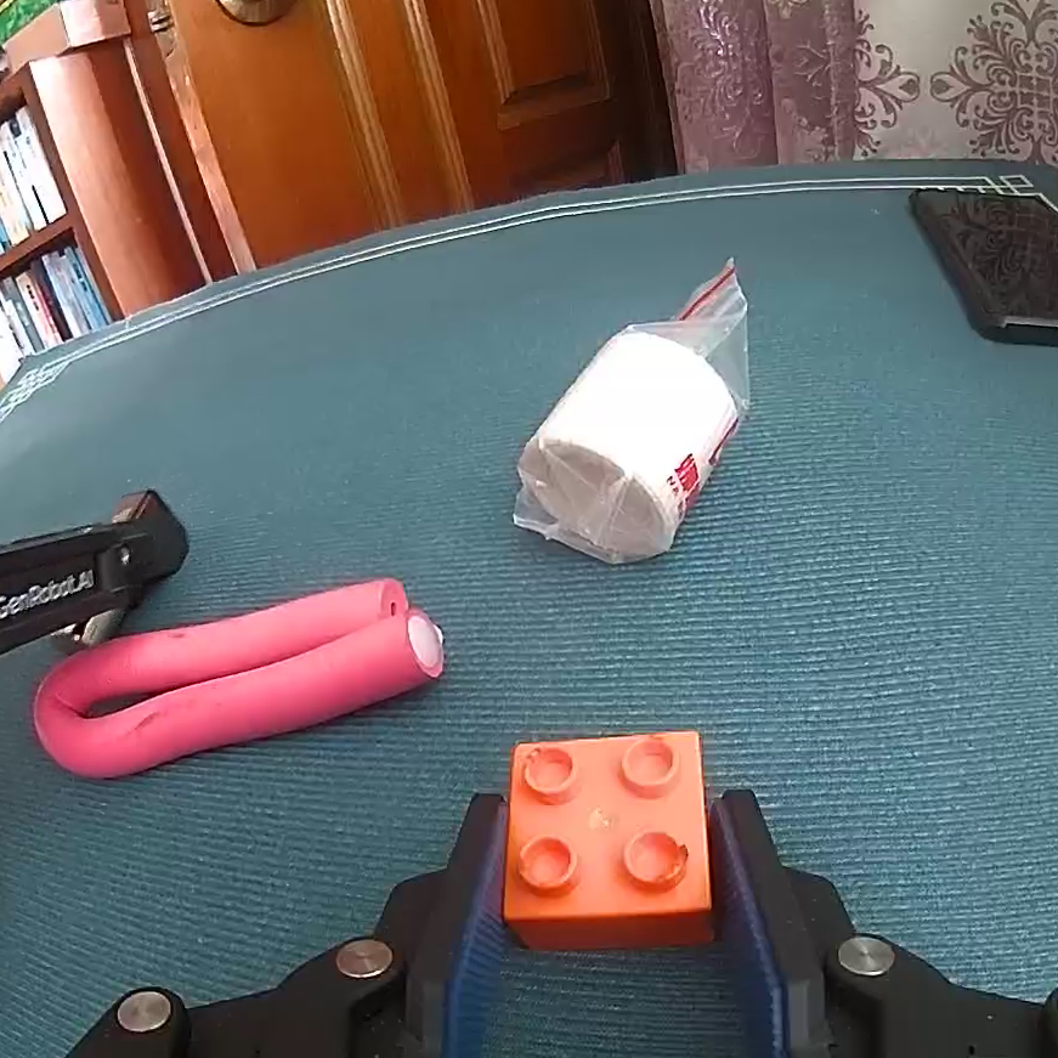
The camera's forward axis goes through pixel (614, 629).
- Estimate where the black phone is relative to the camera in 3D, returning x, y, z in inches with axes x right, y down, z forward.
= (6.3, -4.9, 8.7)
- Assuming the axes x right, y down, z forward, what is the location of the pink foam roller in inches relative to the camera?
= (-3.4, 0.4, 6.2)
